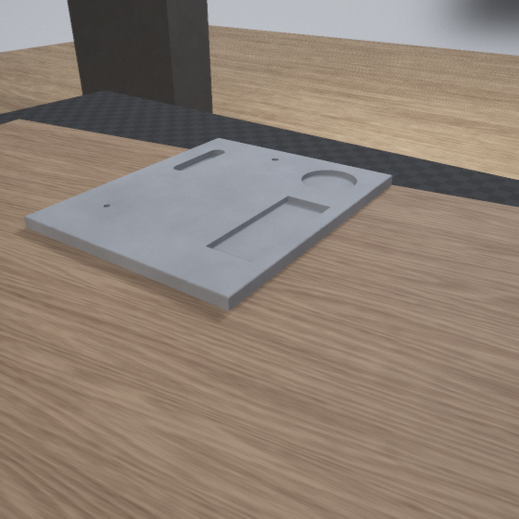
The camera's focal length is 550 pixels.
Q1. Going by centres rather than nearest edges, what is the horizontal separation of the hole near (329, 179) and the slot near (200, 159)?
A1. 108 mm.

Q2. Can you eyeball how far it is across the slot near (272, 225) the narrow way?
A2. 33 mm.

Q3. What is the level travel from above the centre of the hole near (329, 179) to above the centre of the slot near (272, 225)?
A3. 86 mm.

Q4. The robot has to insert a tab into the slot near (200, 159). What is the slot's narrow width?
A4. 13 mm.

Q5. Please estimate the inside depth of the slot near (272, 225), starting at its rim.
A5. 4 mm.

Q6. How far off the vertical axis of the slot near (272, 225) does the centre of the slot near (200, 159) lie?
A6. 132 mm.

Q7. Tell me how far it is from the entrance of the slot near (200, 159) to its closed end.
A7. 5 mm.

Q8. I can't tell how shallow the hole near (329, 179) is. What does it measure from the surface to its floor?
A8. 4 mm.

